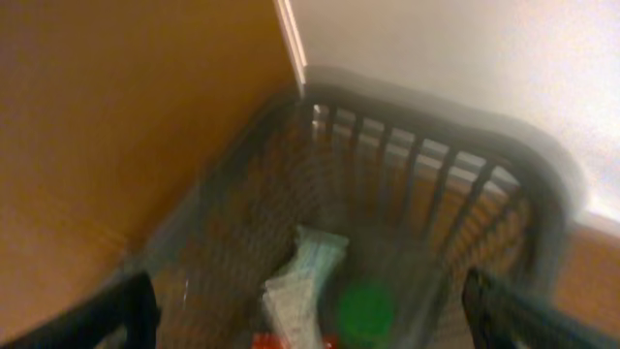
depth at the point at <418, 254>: 45 centimeters.
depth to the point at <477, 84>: 44 centimeters.
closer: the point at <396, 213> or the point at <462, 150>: The point at <462, 150>.
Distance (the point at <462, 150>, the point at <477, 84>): 19 centimeters.
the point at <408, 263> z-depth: 45 centimeters.
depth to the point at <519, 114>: 45 centimeters.
